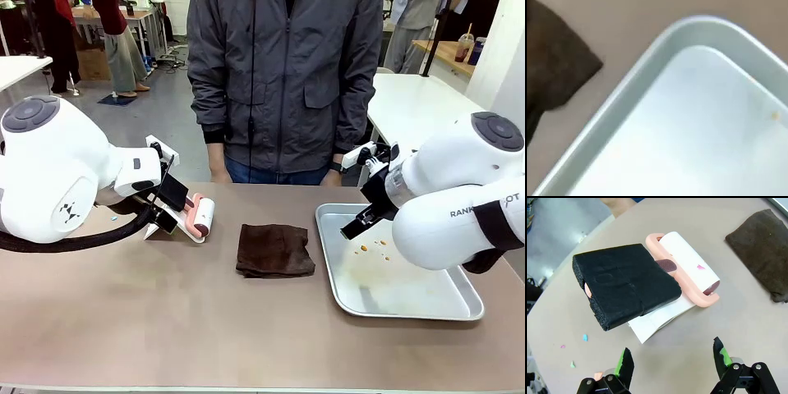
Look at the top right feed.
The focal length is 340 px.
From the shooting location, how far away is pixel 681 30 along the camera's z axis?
261 mm

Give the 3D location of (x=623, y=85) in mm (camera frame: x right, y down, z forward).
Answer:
(-23, -9, 234)

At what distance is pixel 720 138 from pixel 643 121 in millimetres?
63

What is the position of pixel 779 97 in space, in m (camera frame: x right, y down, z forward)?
(0.105, -0.002, 0.285)

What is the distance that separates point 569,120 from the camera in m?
0.25

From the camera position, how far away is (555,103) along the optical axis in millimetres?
245

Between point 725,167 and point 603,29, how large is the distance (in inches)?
5.77

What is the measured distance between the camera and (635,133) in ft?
0.83

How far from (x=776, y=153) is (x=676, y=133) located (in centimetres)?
8.8

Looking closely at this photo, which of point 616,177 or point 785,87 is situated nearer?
point 616,177

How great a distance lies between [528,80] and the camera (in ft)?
0.76

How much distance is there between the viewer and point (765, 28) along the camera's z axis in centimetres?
30.7

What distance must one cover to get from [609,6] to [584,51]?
0.170 feet

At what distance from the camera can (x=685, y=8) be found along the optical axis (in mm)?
295

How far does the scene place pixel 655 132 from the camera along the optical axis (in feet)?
0.84

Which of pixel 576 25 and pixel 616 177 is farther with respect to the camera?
pixel 576 25

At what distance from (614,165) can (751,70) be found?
0.14m

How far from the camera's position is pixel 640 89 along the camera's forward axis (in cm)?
25.4

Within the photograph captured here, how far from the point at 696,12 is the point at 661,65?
6.8cm

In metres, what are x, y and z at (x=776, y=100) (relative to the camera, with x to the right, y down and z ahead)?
(0.102, 0.001, 0.286)
